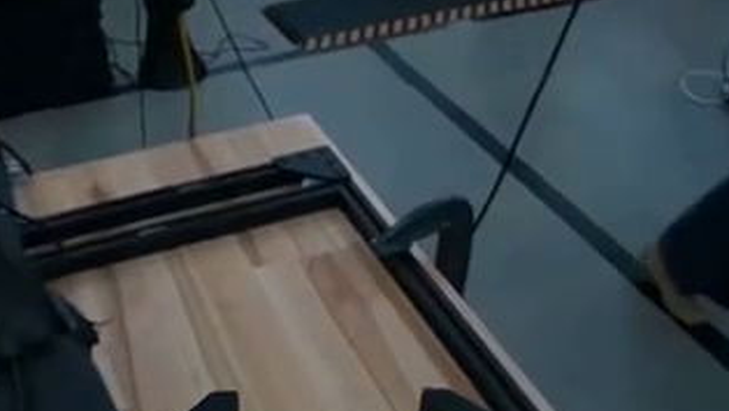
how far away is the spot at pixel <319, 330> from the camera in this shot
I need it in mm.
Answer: 616
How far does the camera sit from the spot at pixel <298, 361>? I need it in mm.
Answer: 585
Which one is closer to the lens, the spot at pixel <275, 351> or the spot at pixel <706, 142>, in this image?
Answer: spot at pixel <275, 351>
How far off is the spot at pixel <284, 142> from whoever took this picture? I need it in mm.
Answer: 852
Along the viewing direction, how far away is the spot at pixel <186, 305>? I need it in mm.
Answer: 631
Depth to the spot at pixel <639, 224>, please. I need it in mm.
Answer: 2212
